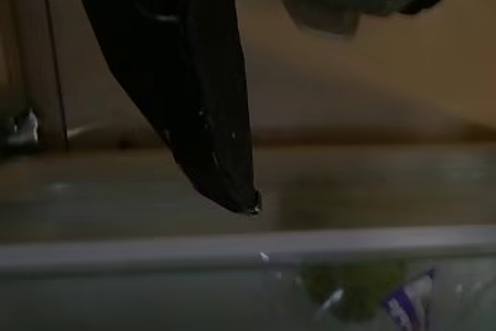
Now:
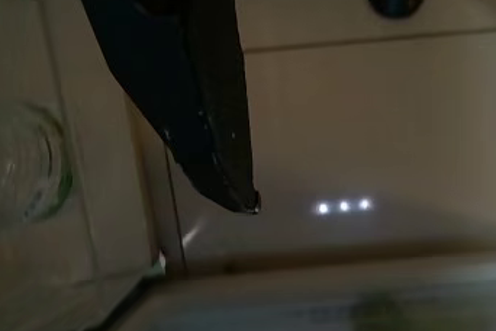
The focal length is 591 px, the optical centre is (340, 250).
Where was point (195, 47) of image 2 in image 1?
on the gripper
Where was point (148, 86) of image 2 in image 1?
on the gripper
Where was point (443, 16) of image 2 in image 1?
out of view
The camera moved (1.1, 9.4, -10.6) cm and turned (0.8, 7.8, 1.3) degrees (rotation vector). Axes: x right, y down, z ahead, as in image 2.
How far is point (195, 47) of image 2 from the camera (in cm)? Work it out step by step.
Match in image 1: it moves with the camera, so can't triangulate
Depth ~ 7.2 cm
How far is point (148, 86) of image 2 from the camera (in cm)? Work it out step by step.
Match in image 1: it moves with the camera, so can't triangulate
Depth ~ 7.4 cm
